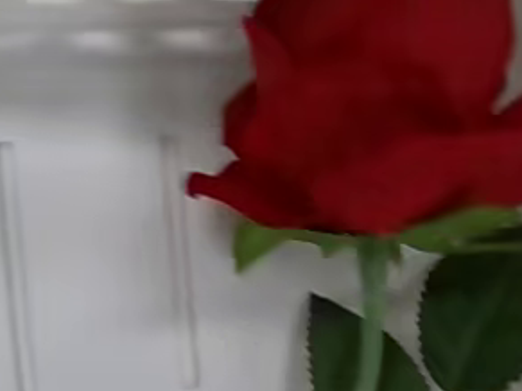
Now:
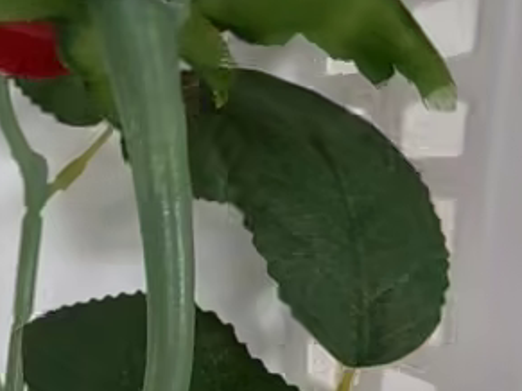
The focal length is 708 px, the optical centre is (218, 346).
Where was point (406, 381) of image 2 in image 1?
out of view
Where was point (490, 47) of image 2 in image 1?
out of view
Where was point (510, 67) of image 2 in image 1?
out of view
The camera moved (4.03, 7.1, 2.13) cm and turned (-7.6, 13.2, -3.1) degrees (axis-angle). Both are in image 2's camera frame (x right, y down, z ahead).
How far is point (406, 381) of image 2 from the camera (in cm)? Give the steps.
Match in image 1: out of view, so can't triangulate
Estimated depth ≈ 20.3 cm
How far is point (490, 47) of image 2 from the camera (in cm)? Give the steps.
Match in image 1: out of view, so can't triangulate
Estimated depth ≈ 16.7 cm
